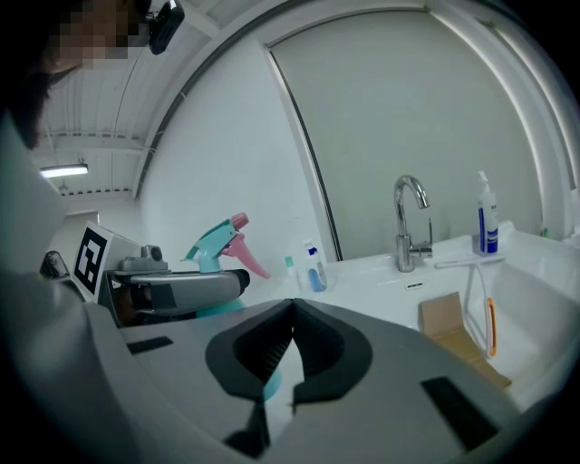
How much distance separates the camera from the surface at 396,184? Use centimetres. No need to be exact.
About 28 centimetres
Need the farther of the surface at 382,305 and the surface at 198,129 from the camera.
The surface at 198,129
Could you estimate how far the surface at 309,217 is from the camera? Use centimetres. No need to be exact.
About 52 centimetres
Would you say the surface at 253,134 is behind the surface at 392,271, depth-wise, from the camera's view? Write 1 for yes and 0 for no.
1
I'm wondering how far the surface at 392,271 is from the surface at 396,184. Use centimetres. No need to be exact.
About 26 centimetres
